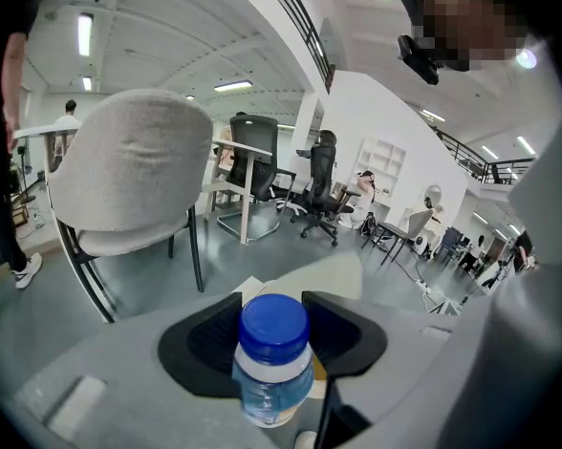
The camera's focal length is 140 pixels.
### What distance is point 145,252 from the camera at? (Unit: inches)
28 in

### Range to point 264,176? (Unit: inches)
42 in

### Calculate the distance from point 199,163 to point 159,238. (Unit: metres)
0.28 m

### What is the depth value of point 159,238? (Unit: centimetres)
37 cm

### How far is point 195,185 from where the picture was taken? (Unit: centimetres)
35 cm

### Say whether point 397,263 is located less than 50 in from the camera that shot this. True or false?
False

